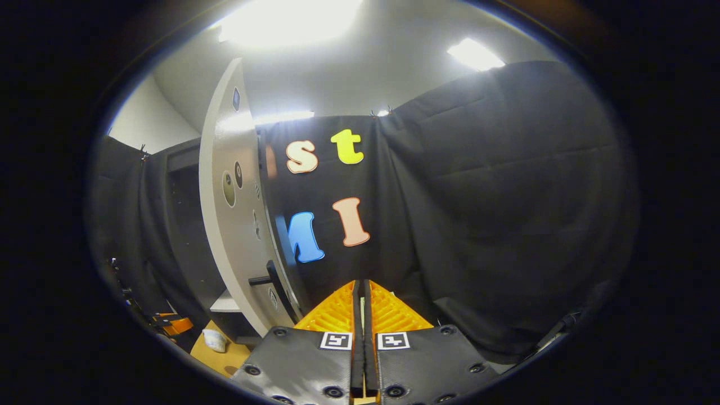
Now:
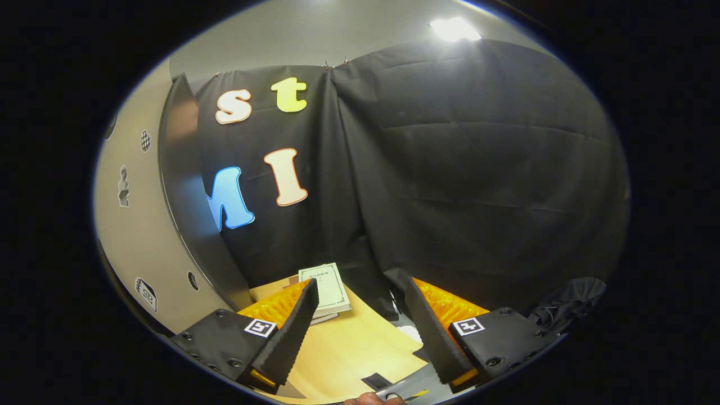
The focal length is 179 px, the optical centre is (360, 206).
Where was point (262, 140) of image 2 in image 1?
[330, 189]
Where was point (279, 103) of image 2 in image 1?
[340, 155]
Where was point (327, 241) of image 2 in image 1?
[385, 276]
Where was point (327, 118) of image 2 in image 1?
[382, 168]
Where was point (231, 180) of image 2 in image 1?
[305, 223]
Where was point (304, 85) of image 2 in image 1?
[358, 137]
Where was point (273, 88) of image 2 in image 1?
[332, 140]
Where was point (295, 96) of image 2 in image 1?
[353, 148]
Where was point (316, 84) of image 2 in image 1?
[369, 135]
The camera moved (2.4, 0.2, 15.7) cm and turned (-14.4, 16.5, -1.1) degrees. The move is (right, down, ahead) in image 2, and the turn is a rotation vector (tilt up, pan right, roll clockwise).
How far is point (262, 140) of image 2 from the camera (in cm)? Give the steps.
In image 1: (330, 189)
Lens distortion: too large to triangulate
Depth by eye ≈ 73.7 cm
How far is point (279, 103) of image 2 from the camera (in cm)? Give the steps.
In image 1: (340, 155)
Lens distortion: too large to triangulate
Depth by eye ≈ 76.1 cm
